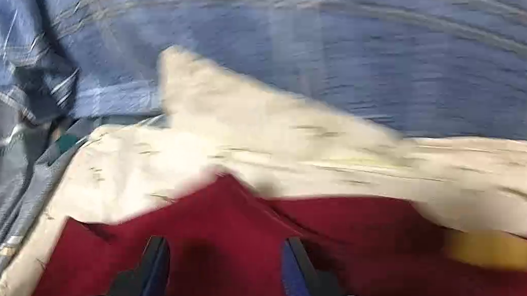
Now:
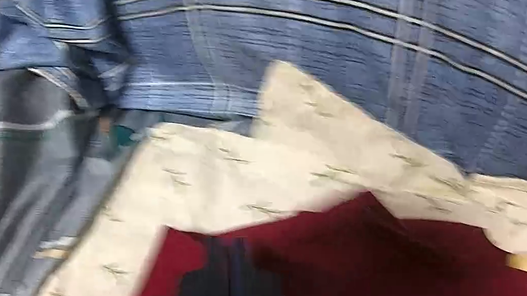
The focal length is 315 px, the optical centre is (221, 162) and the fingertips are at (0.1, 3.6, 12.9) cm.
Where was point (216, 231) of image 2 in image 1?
[116, 221]
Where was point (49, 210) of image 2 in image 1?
[7, 215]
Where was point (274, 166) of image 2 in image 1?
[179, 153]
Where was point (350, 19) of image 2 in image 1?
out of view
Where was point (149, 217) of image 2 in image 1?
[73, 212]
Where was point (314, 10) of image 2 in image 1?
out of view
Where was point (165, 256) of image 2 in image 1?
[61, 246]
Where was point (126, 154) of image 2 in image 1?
[66, 158]
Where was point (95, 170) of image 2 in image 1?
[40, 175]
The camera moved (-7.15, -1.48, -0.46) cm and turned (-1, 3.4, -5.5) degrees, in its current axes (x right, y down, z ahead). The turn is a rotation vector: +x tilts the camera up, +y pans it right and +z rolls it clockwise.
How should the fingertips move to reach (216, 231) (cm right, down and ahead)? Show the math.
Same point in image 1: (116, 221)
Lens distortion: small
Without the rotation = (116, 221) rotated by (1, -3.4, 5.5) degrees = (90, 205)
Parallax in x = 90 - 216 = -126 px
Pixels from centre = 90 - 221 = -131 px
Depth = (focal length · move right - pixels from centre · move ahead) / parallax = (315 · (-7.15) - (-131) · (-0.46)) / (-126) = (-2252.25 - 60.26) / (-126) = -2312.51 / (-126) = 18.4 cm
Right of the camera = (x - centre x) · depth / focal length = (216 - 221) · 18.4 / 315 = -0.3 cm
Down from the camera = (y - centre y) · depth / focal length = (231 - 162) · 18.4 / 315 = 4.0 cm
From the fingertips = (right, down, depth) - fingertips = (-0.3, 4.0, 18.4) - (0.1, 3.6, 12.9) = (-0.4, 0.4, 5.5) cm
Between the fingers? no
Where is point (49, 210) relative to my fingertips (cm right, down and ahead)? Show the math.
Same point in image 1: (7, 215)
Lens distortion: too large to triangulate
Depth ≈ 23.2 cm
Right of the camera ≈ -14.3 cm
Down from the camera ≈ 3.9 cm
From the fingertips = (right, down, depth) - fingertips = (-14.3, 3.9, 23.2) - (0.1, 3.6, 12.9) = (-14.4, 0.3, 10.3) cm
Between the fingers? no
